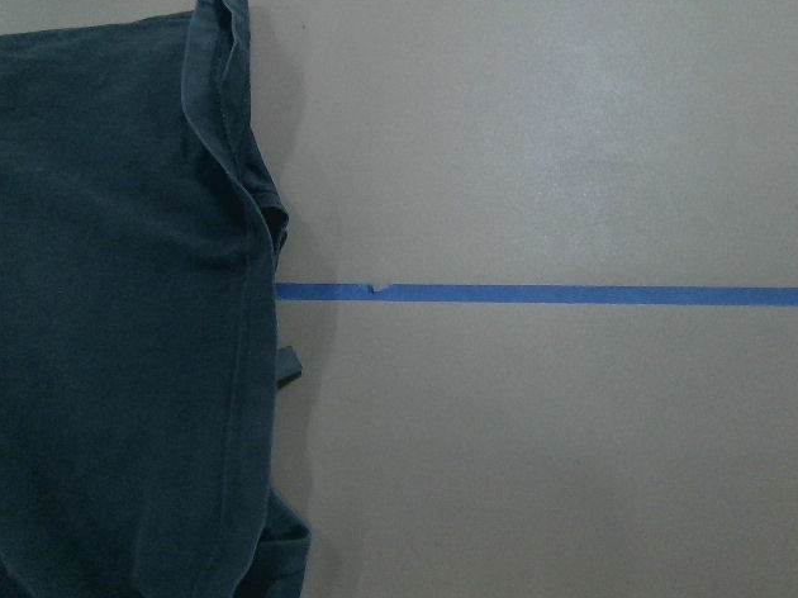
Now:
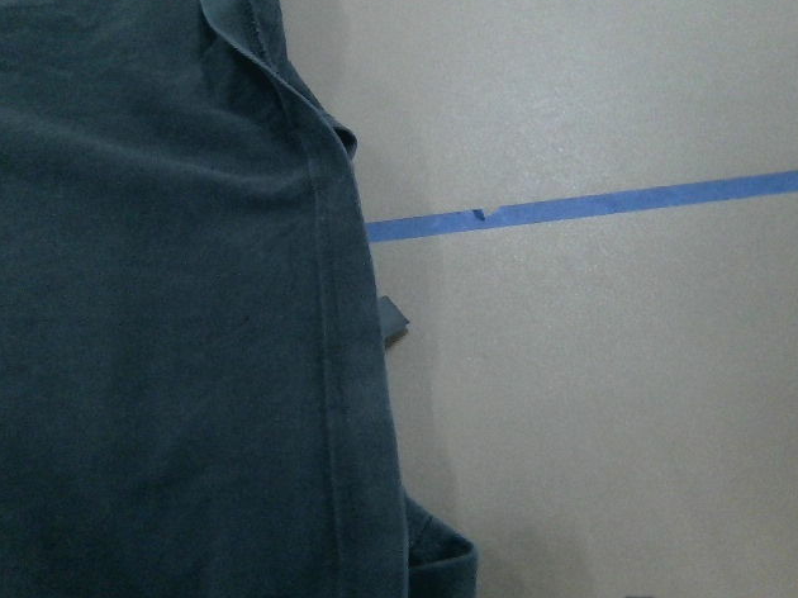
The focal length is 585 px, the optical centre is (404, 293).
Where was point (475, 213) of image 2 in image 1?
[368, 287]
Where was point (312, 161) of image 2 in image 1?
[249, 234]
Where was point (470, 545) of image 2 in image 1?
[307, 532]
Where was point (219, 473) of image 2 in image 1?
[154, 461]
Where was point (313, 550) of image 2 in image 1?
[206, 522]
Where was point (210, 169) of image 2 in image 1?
[177, 227]
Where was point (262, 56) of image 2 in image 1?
[225, 139]
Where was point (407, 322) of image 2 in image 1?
[301, 367]
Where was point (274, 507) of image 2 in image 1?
[186, 490]
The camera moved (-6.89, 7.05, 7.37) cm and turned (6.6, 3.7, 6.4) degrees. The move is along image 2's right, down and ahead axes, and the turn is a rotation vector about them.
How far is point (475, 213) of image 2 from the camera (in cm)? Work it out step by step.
Match in image 1: (368, 287)
Lens distortion: small
Without the rotation = (368, 287) rotated by (-6.6, -3.7, -6.4) degrees = (333, 361)
Disparity in y = 361 − 213 = 148 px
Pixels from centre = 361 − 293 = 68 px
Depth = (focal length × move down − pixels from centre × move ahead) / disparity = (585 × 7.05 − 68 × 7.37) / 148 = (4124.25 − 501.16) / 148 = 3623.09 / 148 = 24.5 cm
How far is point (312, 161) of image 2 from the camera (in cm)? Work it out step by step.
Match in image 1: (249, 234)
Lens distortion: small
Without the rotation = (249, 234) rotated by (-6.6, -3.7, -6.4) degrees = (206, 321)
Disparity in y = 321 − 161 = 160 px
Pixels from centre = 321 − 293 = 28 px
Depth = (focal length × move down − pixels from centre × move ahead) / disparity = (585 × 7.05 − 28 × 7.37) / 160 = (4124.25 − 206.36) / 160 = 3917.89 / 160 = 24.5 cm
